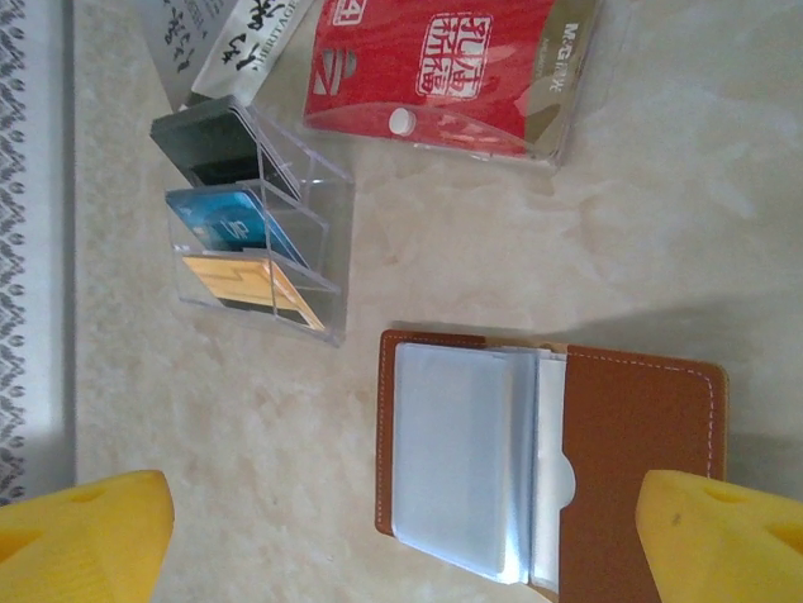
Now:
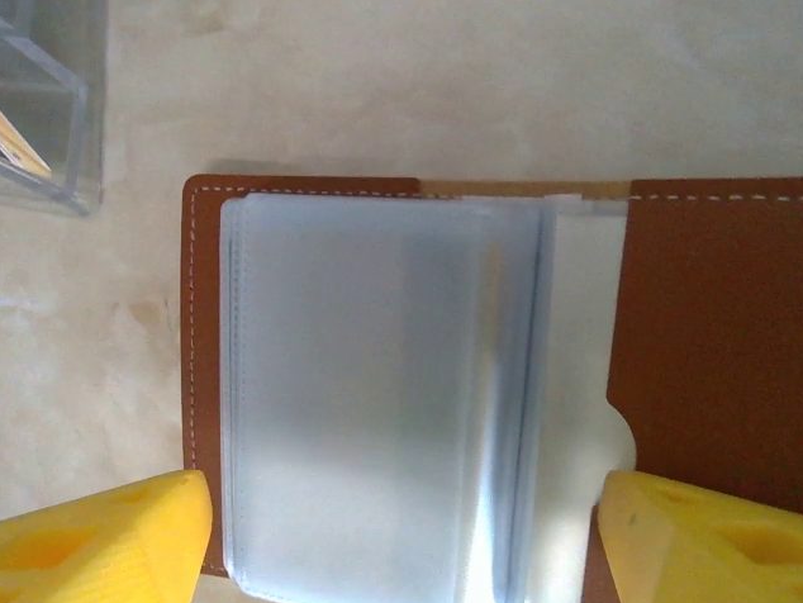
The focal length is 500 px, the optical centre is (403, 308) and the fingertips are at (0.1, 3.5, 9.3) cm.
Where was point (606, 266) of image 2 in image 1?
[557, 386]
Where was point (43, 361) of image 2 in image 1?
[315, 419]
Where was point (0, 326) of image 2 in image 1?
[296, 399]
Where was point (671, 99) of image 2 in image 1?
[593, 299]
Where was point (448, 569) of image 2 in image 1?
[494, 537]
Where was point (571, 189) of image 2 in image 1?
[546, 346]
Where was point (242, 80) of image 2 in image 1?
[406, 286]
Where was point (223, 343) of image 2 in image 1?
[395, 413]
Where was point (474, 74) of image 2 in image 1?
[505, 286]
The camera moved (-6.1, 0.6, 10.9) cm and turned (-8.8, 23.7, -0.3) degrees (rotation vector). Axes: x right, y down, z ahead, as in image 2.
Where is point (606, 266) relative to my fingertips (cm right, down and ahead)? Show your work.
In image 1: (557, 386)
Lens distortion: small
Corrected for the turn = (557, 386) rotated by (8.8, -23.7, 0.3) degrees = (344, 306)
Shift in x = 344 - 606 = -262 px
Pixels from centre = 344 - 403 = -59 px
Depth = (focal length · move right - pixels from centre · move ahead) / shift = (500 · (-6.1) - (-59) · 10.9) / (-262) = (-3050 - (-643.1)) / (-262) = -2406.9 / (-262) = 9.2 cm
Right of the camera = (x - centre x) · depth / focal length = (606 - 403) · 9.2 / 500 = 3.7 cm
Down from the camera = (y - centre y) · depth / focal length = (266 - 308) · 9.2 / 500 = -0.8 cm
Offset = (right, down, depth) - fingertips = (3.7, -0.8, 9.2) - (0.1, 3.5, 9.3) = (3.6, -4.3, -0.1) cm
Between the fingers? no
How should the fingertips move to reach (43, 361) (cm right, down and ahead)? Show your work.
In image 1: (315, 419)
Lens distortion: small, but the parallax is too slight for a reliable depth
Estimated depth ≈ 15.1 cm
Right of the camera = (x - centre x) · depth / focal length = (43 - 403) · 15.1 / 500 = -10.9 cm
Down from the camera = (y - centre y) · depth / focal length = (361 - 308) · 15.1 / 500 = 1.6 cm
Offset = (right, down, depth) - fingertips = (-10.9, 1.6, 15.1) - (0.1, 3.5, 9.3) = (-11.0, -1.9, 5.8) cm
Between the fingers? no
